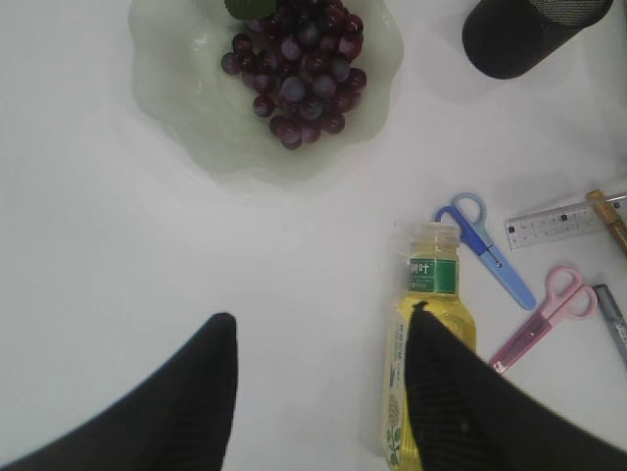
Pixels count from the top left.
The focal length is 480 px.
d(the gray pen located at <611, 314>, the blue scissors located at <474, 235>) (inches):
5.7
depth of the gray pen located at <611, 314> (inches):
17.6
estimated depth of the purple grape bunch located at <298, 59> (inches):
15.4
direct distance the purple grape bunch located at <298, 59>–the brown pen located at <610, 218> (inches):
12.8
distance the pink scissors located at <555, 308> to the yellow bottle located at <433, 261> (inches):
5.7
